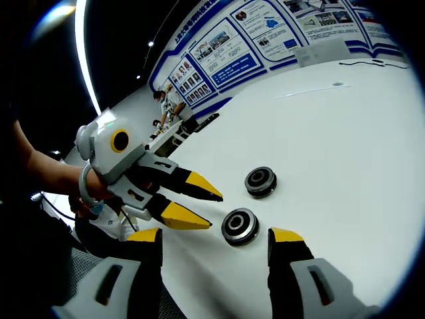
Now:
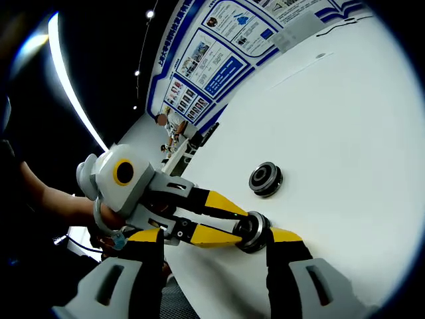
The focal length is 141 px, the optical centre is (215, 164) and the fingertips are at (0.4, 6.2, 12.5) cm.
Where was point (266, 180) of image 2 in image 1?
[262, 183]
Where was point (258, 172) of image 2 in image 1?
[256, 174]
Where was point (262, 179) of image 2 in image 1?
[259, 181]
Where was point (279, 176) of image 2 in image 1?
[275, 182]
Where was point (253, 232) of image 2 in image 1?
[243, 228]
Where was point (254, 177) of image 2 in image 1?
[250, 178]
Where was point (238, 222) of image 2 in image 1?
[230, 215]
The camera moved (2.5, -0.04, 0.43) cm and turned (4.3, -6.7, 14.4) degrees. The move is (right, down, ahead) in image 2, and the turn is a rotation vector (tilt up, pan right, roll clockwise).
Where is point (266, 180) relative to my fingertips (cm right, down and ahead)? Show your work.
In image 1: (262, 183)
Lens distortion: small
Corrected for the turn = (262, 183) rotated by (-4.3, 6.7, -14.4) degrees = (286, 180)
Disparity in x = 286 - 266 = 20 px
Pixels from centre = 286 - 215 = 71 px
Depth = (focal length * move right - pixels from centre * move ahead) / disparity = (141 * 2.5 - 71 * 0.43) / 20 = (352.5 - 30.53) / 20 = 321.97 / 20 = 16.1 cm
Right of the camera ≈ 6.2 cm
Down from the camera ≈ 2.0 cm
Offset = (right, down, depth) - fingertips = (6.2, 2.0, 16.1) - (0.4, 6.2, 12.5) = (5.8, -4.2, 3.6) cm
Between the fingers? no
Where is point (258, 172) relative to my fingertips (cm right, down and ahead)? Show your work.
In image 1: (256, 174)
Lens distortion: small
Corrected for the turn = (256, 174) rotated by (-4.3, 6.7, -14.4) degrees = (277, 172)
Disparity in x = 277 - 258 = 19 px
Pixels from centre = 277 - 215 = 62 px
Depth = (focal length * move right - pixels from centre * move ahead) / disparity = (141 * 2.5 - 62 * 0.43) / 19 = (352.5 - 26.66) / 19 = 325.84 / 19 = 17.1 cm
Right of the camera ≈ 5.5 cm
Down from the camera ≈ 1.1 cm
Offset = (right, down, depth) - fingertips = (5.5, 1.1, 17.1) - (0.4, 6.2, 12.5) = (5.1, -5.1, 4.6) cm
Between the fingers? no
